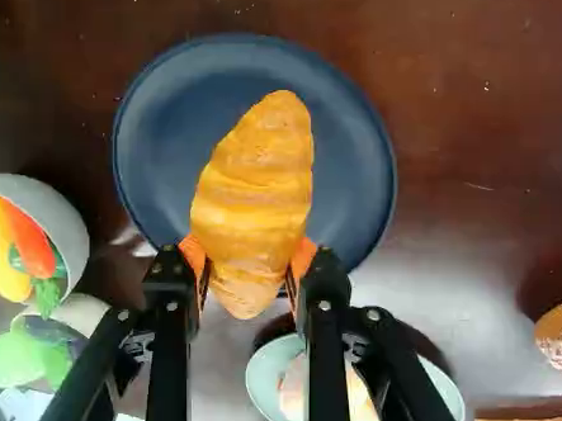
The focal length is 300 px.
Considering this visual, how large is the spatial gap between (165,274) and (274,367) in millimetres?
325

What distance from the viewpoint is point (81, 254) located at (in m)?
0.313

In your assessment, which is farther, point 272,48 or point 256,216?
point 272,48

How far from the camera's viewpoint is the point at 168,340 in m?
0.113

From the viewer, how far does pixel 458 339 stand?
0.337 metres

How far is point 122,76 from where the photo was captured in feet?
0.793

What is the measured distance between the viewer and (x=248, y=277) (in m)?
0.155

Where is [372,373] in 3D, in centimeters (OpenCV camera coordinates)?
(3.5, 6.3, 12.7)

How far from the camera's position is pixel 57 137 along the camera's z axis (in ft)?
0.929

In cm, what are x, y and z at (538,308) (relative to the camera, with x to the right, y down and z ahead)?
(22.9, 8.7, 30.2)

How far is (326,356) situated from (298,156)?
7.9 cm

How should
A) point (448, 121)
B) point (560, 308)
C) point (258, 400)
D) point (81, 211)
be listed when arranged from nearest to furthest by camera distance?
point (448, 121) → point (560, 308) → point (81, 211) → point (258, 400)

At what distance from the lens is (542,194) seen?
0.810ft

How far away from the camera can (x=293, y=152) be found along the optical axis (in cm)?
13.4

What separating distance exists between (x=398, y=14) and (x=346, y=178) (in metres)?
0.119

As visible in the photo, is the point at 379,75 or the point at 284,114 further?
the point at 379,75

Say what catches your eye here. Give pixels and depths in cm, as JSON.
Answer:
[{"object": "dark blue plate", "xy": [352, 170], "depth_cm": 25.1}, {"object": "croissant", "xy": [258, 178], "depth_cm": 13.7}]

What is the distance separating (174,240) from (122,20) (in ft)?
0.677
